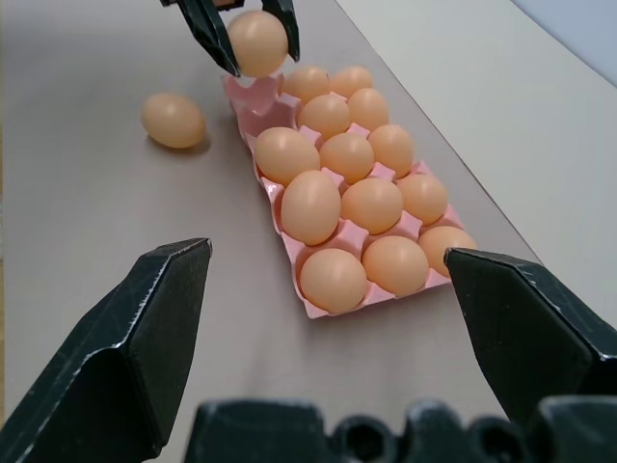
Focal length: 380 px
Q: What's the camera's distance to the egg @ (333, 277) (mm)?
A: 220 mm.
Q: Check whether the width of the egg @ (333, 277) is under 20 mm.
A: No.
